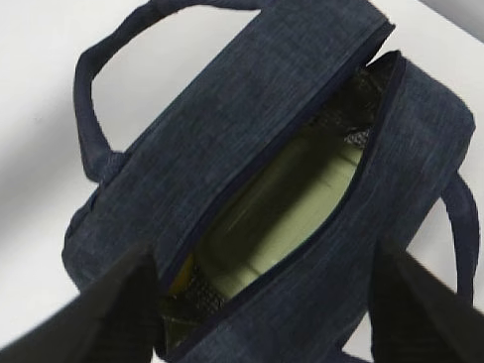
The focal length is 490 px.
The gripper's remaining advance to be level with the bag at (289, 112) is 12 cm.
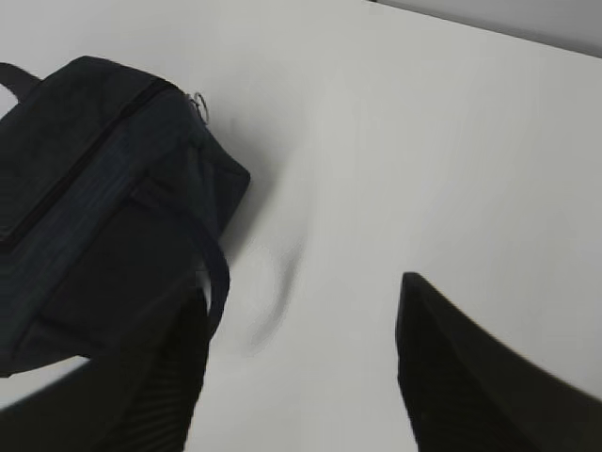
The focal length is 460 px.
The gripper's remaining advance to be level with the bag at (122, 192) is 18 cm.
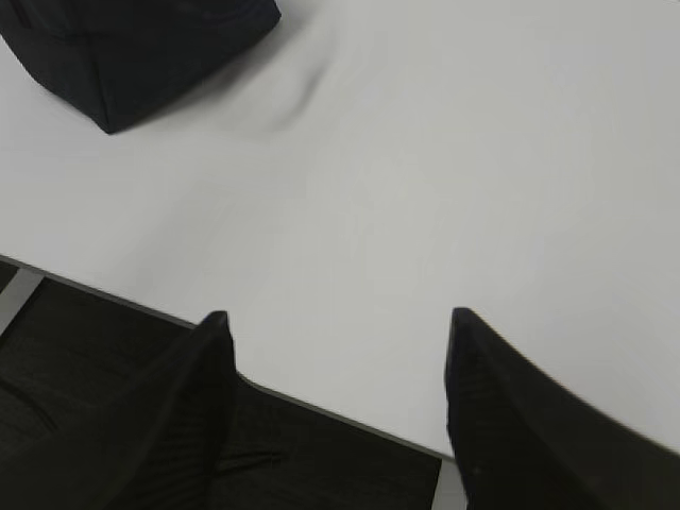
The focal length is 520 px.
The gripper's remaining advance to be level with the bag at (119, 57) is 36 cm.
